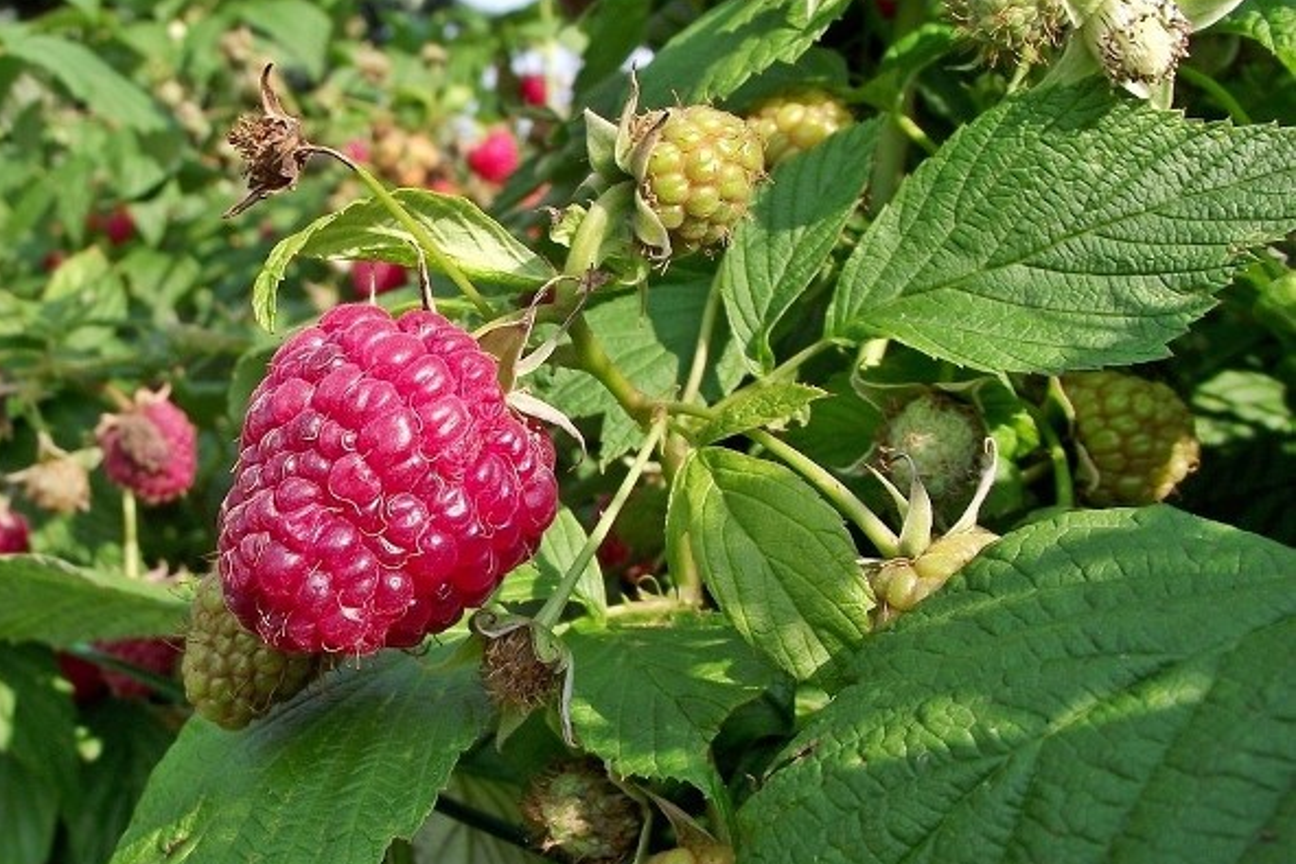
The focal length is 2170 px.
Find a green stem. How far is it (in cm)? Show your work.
Location: (600, 528)
Edge pixels: (541, 626), (666, 416)
Size in the image = √((666 - 541)² + (626 - 416)²) = 244 px
Physical size ≈ 1.7 cm
Distance = focal length · physical size / size in the image = 2170 · 1.7 / 244 = 15.1 cm
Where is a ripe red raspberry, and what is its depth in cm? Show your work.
Location: (377, 484)
Edge pixels: (285, 646), (465, 331)
Size in the image = √((465 - 285)² + (646 - 331)²) = 363 px
Physical size ≈ 2.5 cm
Distance = focal length · physical size / size in the image = 2170 · 2.5 / 363 = 14.9 cm
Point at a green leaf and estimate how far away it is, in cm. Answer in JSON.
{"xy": [261, 827], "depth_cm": 16.3}
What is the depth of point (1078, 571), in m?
0.15
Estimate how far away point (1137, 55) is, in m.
0.15
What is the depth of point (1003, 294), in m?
0.16
